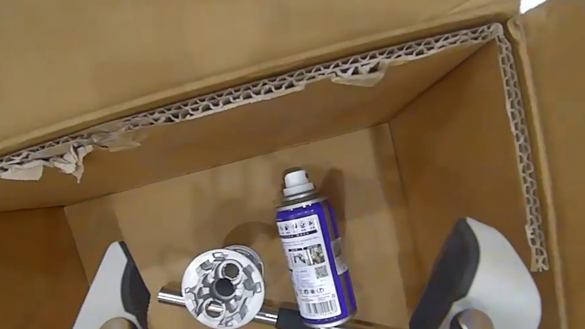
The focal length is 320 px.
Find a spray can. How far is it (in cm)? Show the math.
Position in the image: (307, 223)
Edges: (293, 170), (333, 326)
Span in pixels = sqrt((333 - 293)^2 + (326 - 170)^2) = 161 px
Real span ≈ 11.4 cm
Depth = focal length * real span / span in pixels = 320 * 11.4 / 161 = 22.7 cm
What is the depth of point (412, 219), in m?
0.26
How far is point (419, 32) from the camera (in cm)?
9.6
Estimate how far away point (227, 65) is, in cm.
9.5
